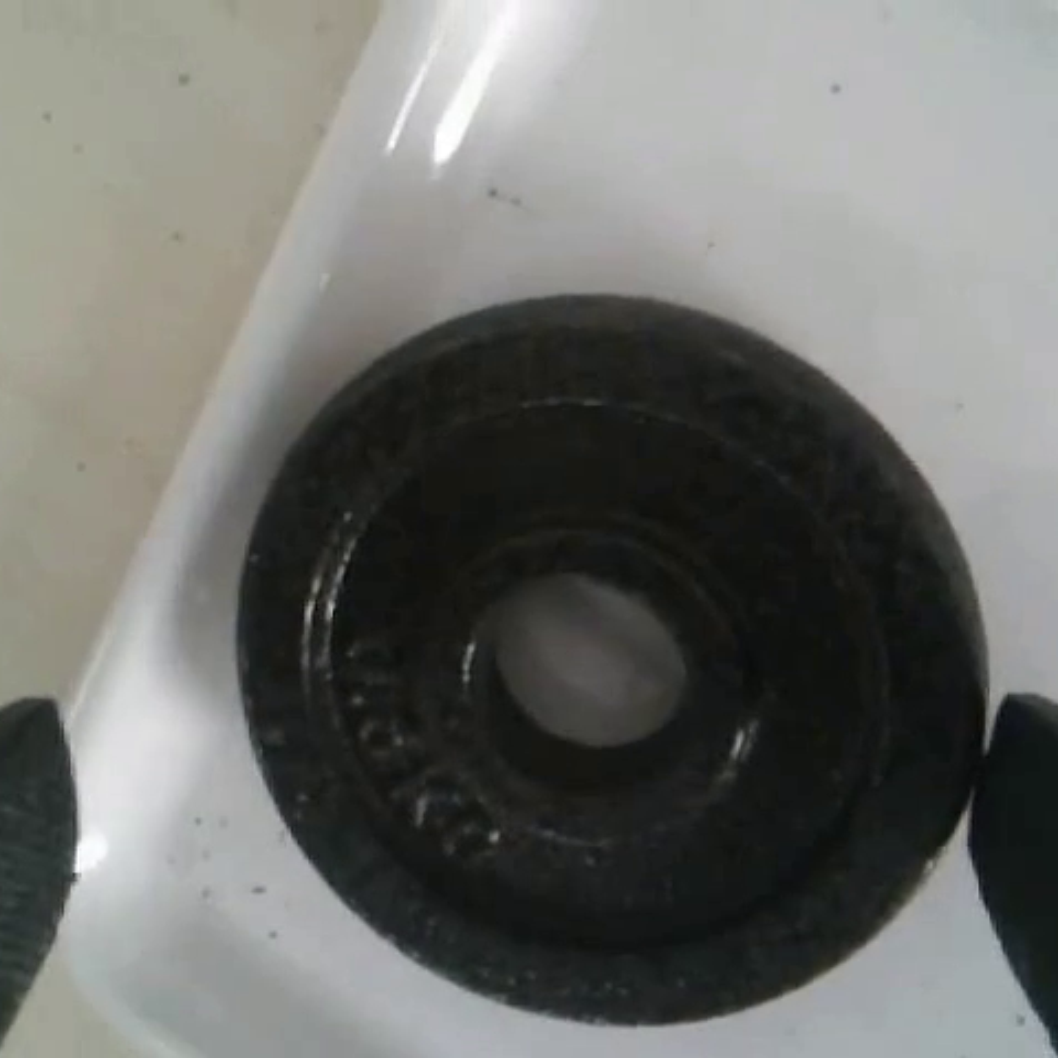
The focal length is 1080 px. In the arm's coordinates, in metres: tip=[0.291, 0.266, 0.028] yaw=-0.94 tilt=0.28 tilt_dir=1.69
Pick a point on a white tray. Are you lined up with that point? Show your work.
White tray: pixel (964, 199)
Spot straight below the gripper: (530, 758)
Error right in the image ~ 0.042 m
Error up in the image ~ 0.063 m
Image right, in the arm's axes = (cos(yaw), sin(yaw)) = (cos(-0.94), sin(-0.94)) = (0.590, -0.808)
Image up, in the arm's axes = (-sin(yaw), cos(yaw)) = (0.808, 0.590)
Move = error right * image right + error up * image up = 0.042 * (0.590, -0.808) + 0.063 * (0.808, 0.590) = (0.076, 0.003) m
New position = tip + move = (0.291, 0.266) + (0.076, 0.003) = (0.367, 0.269) m
Length of the move = sqrt(0.076**2 + 0.003**2) = 0.076 m
Lined up (within 0.02 m)? 0.076 >= 0.02, so no
